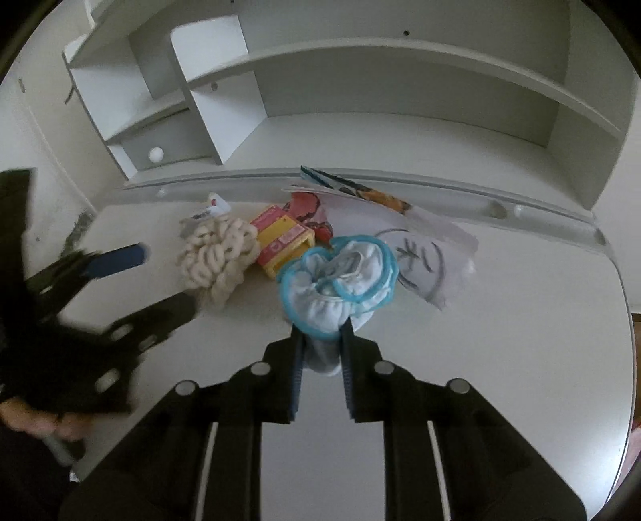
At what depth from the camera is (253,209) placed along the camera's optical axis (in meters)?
0.222

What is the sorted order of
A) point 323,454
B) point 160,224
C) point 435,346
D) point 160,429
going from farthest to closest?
1. point 160,224
2. point 435,346
3. point 323,454
4. point 160,429

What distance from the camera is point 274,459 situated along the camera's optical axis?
108mm

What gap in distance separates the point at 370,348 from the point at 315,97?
36.0cm

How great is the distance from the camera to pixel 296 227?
174 millimetres

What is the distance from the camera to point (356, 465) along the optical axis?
0.101 meters

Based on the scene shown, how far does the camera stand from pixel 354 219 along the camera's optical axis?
16.3 centimetres

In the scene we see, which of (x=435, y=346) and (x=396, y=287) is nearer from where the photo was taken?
(x=435, y=346)

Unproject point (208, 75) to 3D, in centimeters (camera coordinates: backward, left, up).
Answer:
(-17.7, 11.5, 19.1)

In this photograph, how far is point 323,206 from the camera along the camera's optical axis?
0.601 feet

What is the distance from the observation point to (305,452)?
0.358 feet

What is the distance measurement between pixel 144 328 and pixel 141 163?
1.340 ft

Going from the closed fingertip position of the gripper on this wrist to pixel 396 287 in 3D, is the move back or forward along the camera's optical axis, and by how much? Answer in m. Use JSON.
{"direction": "forward", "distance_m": 0.029}

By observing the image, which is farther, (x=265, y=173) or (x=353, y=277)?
(x=265, y=173)

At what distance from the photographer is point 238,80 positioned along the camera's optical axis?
0.856 feet

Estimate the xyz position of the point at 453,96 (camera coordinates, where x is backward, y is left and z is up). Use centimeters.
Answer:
(-24.8, -18.3, 23.2)

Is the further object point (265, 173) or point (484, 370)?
point (265, 173)

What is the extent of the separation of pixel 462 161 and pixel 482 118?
13.0cm

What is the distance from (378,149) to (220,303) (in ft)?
0.738

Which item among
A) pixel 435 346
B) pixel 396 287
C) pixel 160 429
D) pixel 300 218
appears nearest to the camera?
pixel 160 429

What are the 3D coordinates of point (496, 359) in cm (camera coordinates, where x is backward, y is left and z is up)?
(-11.8, -11.1, -6.1)

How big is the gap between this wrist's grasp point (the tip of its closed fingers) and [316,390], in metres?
0.037

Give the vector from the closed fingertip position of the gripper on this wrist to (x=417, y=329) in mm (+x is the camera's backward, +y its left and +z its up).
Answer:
(-12, -58, -4)

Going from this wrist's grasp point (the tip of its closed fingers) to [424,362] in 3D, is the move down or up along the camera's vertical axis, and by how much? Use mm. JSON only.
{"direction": "down", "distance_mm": 22}

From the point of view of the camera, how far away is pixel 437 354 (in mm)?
129

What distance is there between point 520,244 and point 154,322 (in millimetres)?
259

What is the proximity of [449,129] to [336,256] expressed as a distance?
28.1 cm
